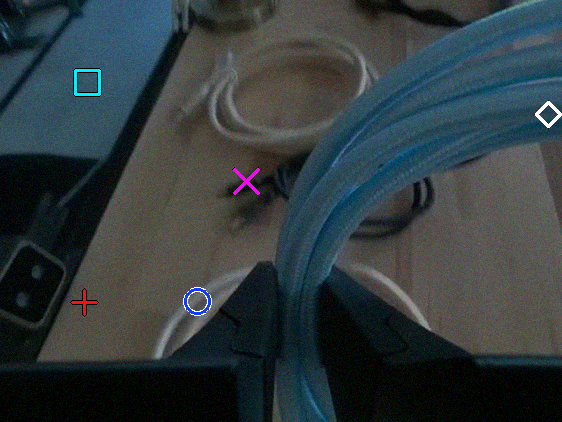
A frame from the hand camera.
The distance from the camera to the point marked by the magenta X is twenty-six centimetres.
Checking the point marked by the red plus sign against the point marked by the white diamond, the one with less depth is the point marked by the white diamond.
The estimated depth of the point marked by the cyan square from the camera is one hundred ninety centimetres.
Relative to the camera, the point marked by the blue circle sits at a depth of twenty-one centimetres.
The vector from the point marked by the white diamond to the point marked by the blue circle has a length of eighteen centimetres.
